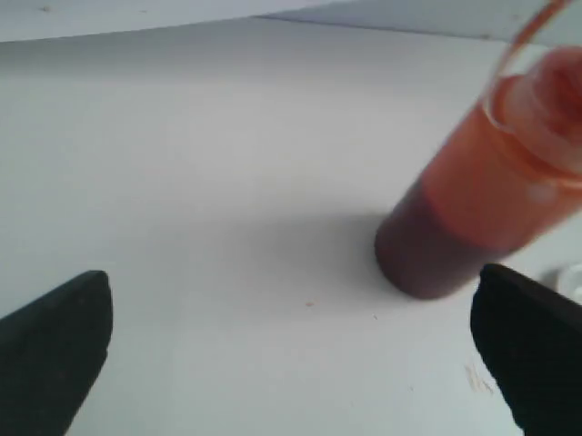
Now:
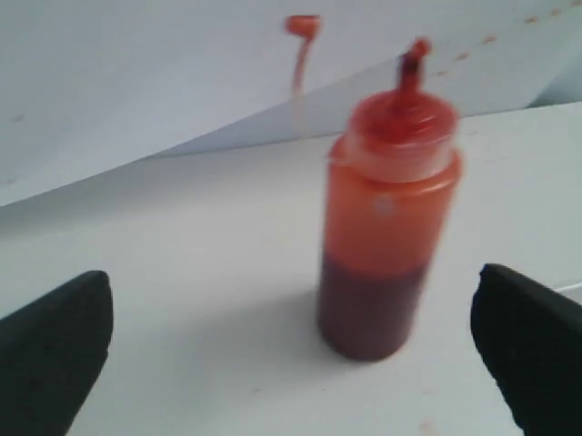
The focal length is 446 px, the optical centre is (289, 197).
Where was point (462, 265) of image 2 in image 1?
hidden
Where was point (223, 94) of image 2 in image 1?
out of view
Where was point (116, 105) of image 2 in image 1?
out of view
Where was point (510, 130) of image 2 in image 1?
out of view
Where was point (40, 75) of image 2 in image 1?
out of view
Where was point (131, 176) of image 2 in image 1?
[171, 38]
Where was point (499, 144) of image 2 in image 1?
hidden
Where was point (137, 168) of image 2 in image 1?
[179, 29]
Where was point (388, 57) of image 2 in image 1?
out of view
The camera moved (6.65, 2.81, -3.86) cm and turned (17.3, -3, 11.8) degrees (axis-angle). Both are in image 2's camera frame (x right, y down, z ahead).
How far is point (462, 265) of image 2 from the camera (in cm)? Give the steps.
Same point in image 1: hidden, so can't triangulate
Depth: about 36.9 cm
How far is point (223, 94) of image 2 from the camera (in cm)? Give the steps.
Same point in image 1: out of view, so can't triangulate
Depth: about 37.6 cm
